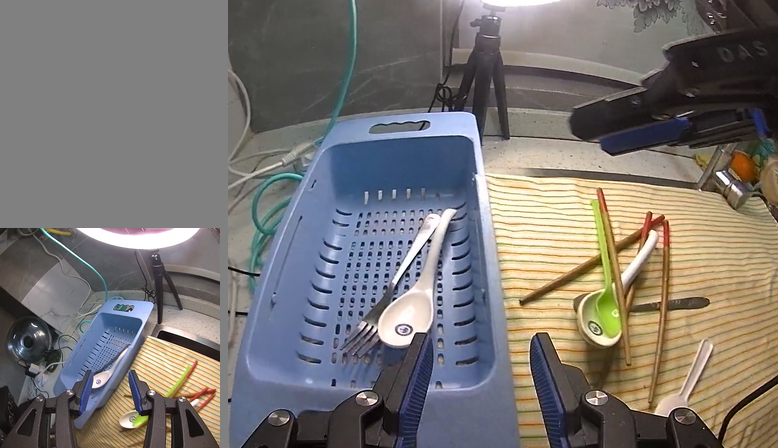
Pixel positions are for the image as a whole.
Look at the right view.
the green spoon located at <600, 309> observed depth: 22.4 centimeters
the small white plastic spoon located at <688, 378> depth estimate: 19.8 centimeters
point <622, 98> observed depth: 12.5 centimeters
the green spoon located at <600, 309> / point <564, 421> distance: 17.1 centimeters
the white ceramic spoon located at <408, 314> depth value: 22.7 centimeters
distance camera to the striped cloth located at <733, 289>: 27.0 centimeters
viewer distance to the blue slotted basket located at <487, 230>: 22.4 centimeters
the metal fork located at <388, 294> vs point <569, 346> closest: point <569, 346>
